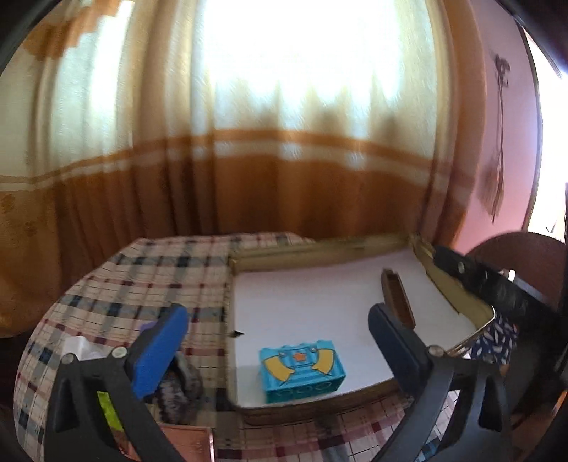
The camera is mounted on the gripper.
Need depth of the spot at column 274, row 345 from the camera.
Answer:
roughly 8.0in
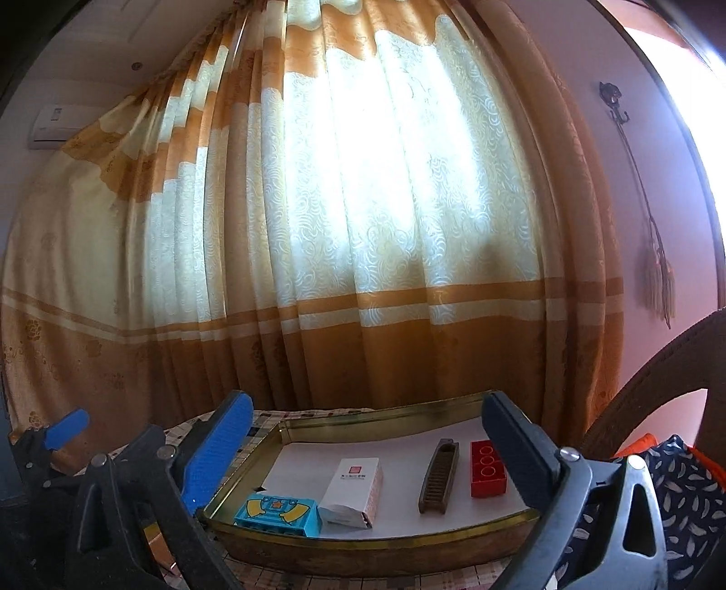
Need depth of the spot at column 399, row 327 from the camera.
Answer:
roughly 21.9in
